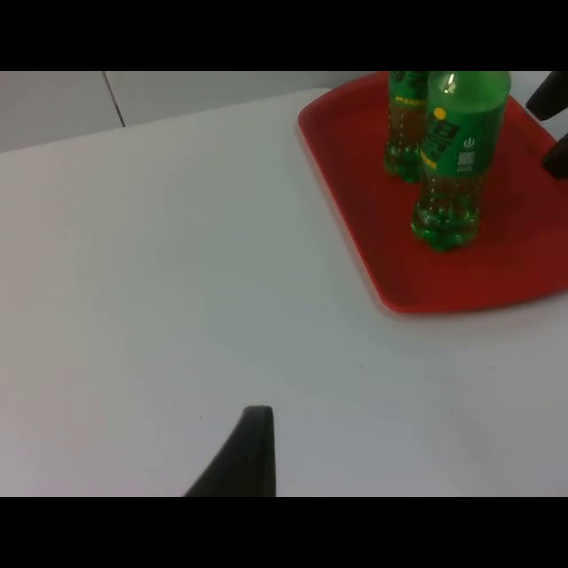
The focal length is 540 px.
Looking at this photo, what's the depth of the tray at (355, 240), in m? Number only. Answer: 0.538
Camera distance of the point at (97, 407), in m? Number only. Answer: 0.461
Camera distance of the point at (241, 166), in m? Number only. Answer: 0.653
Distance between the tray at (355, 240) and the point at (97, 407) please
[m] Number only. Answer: 0.283
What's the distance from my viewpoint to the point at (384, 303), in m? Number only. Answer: 0.487
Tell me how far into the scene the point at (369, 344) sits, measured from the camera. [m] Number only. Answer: 0.475
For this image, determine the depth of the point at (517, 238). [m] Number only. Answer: 0.535
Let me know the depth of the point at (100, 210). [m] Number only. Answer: 0.624
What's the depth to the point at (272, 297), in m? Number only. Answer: 0.519
